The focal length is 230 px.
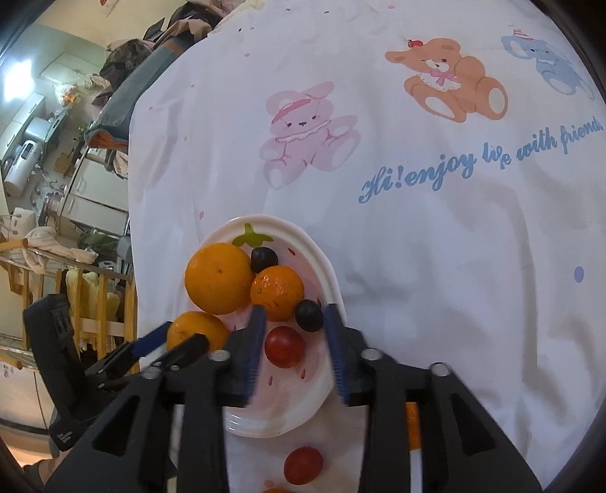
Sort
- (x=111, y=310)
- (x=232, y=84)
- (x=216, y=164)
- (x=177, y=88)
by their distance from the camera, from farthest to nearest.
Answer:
(x=111, y=310), (x=177, y=88), (x=232, y=84), (x=216, y=164)

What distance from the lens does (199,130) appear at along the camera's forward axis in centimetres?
33.3

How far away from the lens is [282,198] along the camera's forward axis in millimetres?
214

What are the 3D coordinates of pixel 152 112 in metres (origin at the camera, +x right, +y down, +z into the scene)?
(-0.289, -0.285, 0.349)

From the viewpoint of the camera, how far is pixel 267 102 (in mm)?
262

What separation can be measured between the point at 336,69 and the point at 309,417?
0.341 metres

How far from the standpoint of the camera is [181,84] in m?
0.387

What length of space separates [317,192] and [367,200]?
0.047m

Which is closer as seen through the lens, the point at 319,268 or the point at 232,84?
the point at 319,268

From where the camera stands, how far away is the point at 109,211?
1.831 m

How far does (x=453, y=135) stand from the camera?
129 millimetres

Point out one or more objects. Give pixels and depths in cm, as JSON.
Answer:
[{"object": "dark grape", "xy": [308, 310], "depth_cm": 15.8}, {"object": "cherry tomato", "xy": [284, 346], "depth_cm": 15.8}, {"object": "mandarin", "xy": [277, 291], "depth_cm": 16.5}]

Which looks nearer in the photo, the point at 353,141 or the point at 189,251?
the point at 353,141

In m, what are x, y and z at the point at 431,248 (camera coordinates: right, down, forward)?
(0.088, -0.002, 0.130)

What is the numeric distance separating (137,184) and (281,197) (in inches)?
12.55

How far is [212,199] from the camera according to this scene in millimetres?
269

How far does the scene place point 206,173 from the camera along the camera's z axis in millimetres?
290

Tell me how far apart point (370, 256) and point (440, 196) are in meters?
0.065
